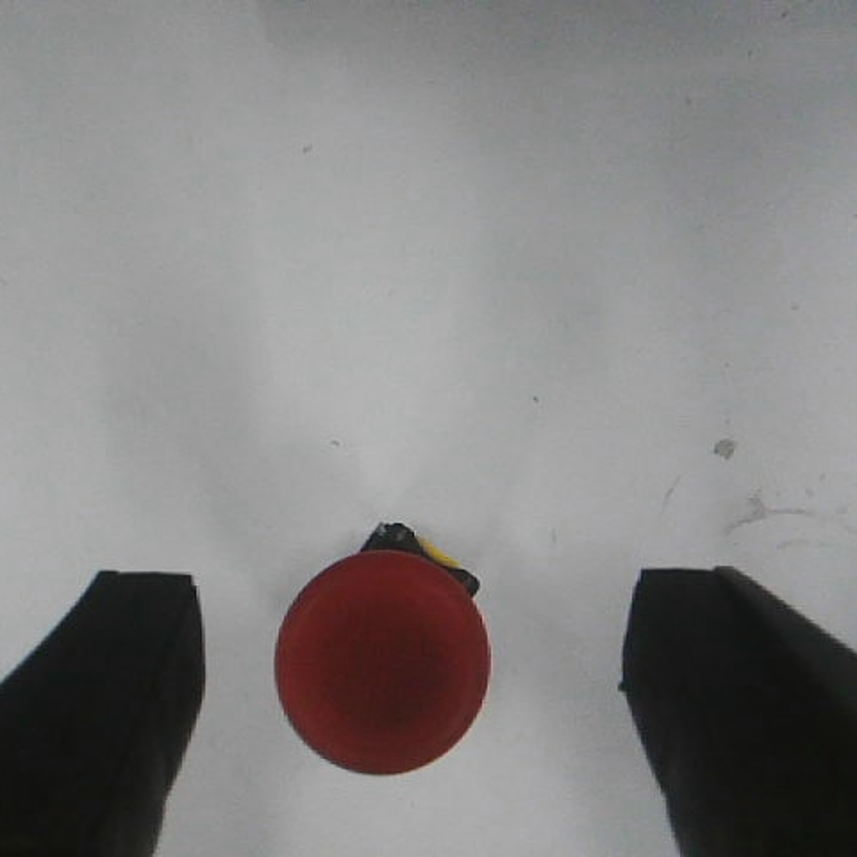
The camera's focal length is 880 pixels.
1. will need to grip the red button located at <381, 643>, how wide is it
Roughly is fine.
Around 39 mm
